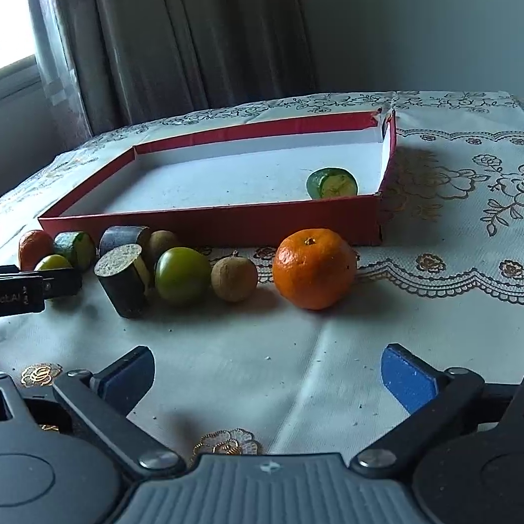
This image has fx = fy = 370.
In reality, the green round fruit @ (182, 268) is 3.2 centimeters wide.
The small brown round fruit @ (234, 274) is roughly 2.5 centimeters across.
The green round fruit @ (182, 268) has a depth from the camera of 20.4 centimeters.
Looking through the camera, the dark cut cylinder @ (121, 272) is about 20.3 centimeters away.
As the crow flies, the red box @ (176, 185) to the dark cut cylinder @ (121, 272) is 19.2 centimeters.
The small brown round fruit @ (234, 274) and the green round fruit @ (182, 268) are 3.1 centimeters apart.
